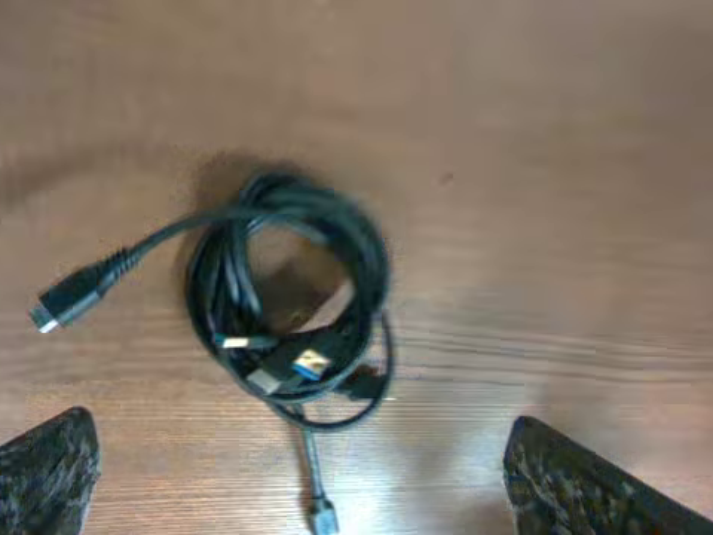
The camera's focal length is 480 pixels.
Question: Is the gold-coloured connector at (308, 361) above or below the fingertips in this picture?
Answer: above

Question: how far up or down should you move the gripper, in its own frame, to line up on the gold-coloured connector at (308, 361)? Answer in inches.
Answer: 3.5 down

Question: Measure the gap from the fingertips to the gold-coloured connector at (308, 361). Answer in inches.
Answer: 6.7

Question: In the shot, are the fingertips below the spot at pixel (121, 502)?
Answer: no

